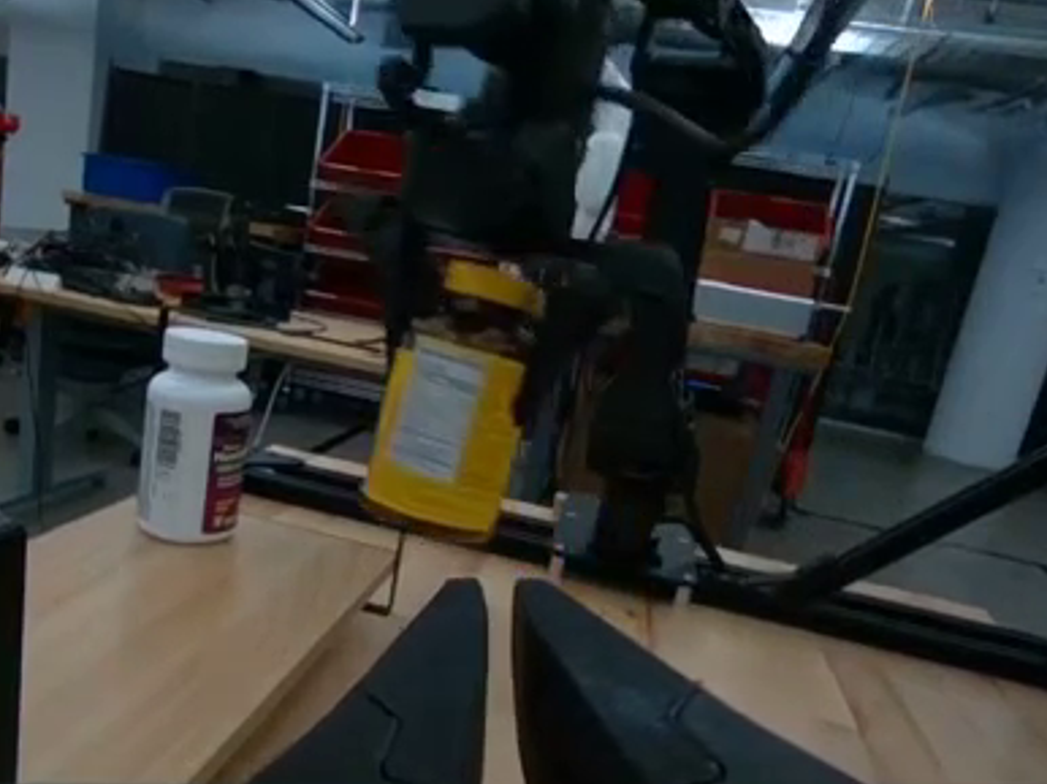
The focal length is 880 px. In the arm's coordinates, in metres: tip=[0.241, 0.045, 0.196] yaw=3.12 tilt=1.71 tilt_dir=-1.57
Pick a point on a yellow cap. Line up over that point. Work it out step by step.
Yellow cap: pixel (481, 280)
Spot straight below the gripper: below the image
Offset right in the image ~ 0.007 m
Offset up in the image ~ 0.332 m
Image right, in the arm's axes = (cos(yaw), sin(yaw)) = (cos(3.12), sin(3.12)) = (-1.000, 0.022)
Image up, in the arm's axes = (-sin(yaw), cos(yaw)) = (-0.022, -1.000)
Move = offset right * image right + offset up * image up = 0.007 * (-1.000, 0.022) + 0.332 * (-0.022, -1.000) = (-0.014, -0.332) m
New position = tip + move = (0.241, 0.045) + (-0.014, -0.332) = (0.227, -0.287) m
Distance to move = sqrt((-0.014)**2 + (-0.332)**2) = 0.332 m
Lined up before moving (within 0.02 m)? 0.332 >= 0.02, so no
